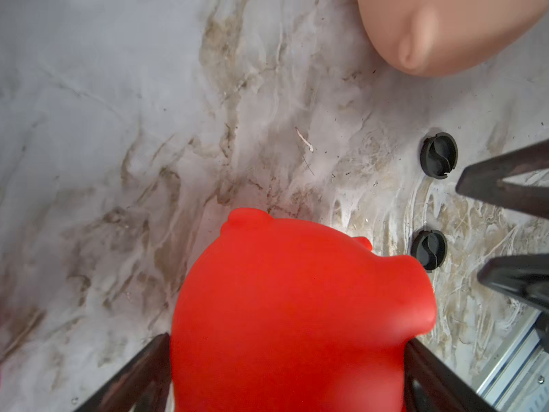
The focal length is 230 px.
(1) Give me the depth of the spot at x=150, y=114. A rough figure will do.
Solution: Around 14 cm.
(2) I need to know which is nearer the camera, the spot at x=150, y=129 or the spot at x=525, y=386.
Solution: The spot at x=150, y=129.
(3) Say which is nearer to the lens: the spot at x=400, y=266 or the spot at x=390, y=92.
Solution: The spot at x=400, y=266.
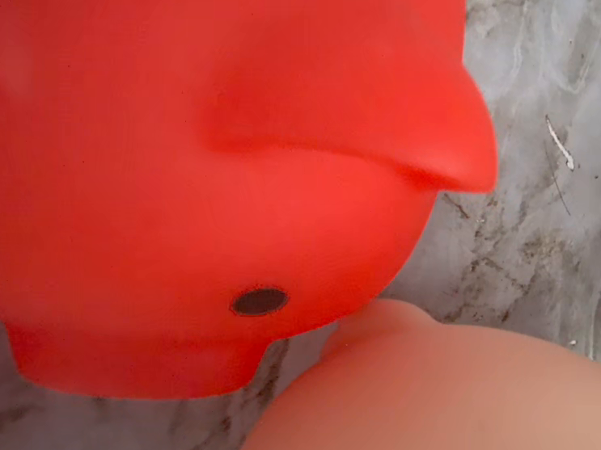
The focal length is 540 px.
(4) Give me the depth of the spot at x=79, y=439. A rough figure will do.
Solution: Around 15 cm.
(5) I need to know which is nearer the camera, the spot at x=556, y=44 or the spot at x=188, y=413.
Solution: The spot at x=188, y=413.
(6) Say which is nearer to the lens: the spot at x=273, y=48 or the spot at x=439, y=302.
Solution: The spot at x=273, y=48.
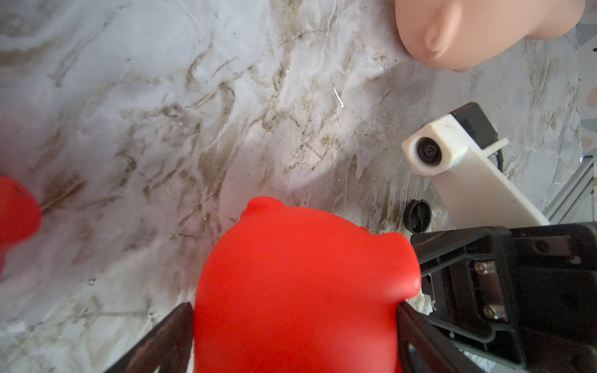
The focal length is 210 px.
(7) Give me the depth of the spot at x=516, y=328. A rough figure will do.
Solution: Around 10 cm.
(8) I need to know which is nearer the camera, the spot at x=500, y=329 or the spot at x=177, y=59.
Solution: The spot at x=500, y=329.
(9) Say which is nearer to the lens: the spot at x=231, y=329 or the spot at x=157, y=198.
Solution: The spot at x=231, y=329.
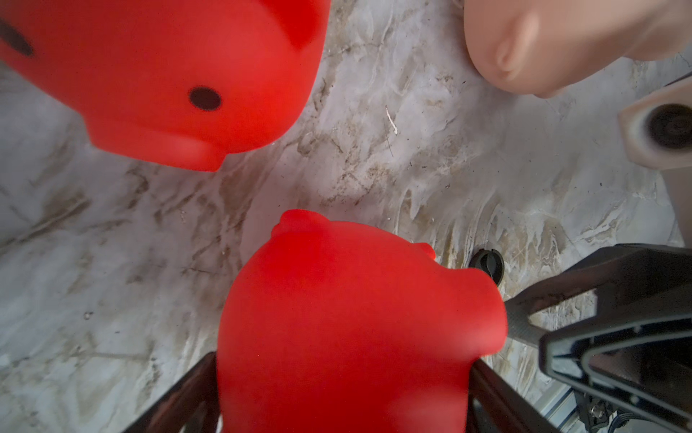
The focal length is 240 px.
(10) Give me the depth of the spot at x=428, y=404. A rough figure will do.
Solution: Around 7 cm.
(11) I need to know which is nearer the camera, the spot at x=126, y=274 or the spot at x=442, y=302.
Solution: The spot at x=442, y=302.
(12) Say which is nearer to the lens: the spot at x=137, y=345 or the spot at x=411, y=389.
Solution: The spot at x=411, y=389.
